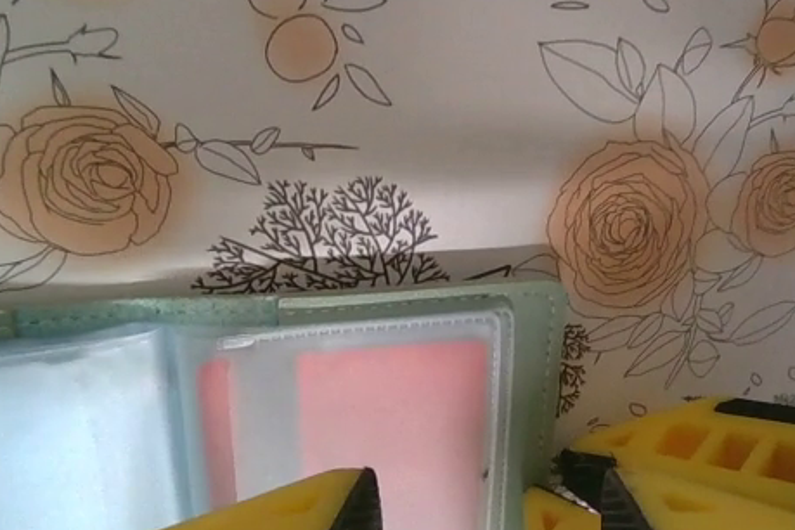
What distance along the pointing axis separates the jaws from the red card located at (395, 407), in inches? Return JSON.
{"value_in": 1.5}
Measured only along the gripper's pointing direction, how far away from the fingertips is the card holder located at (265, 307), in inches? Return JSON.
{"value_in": 1.6}
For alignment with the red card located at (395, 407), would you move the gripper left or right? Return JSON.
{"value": "left"}
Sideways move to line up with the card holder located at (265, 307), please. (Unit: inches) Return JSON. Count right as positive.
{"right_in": -1.7}
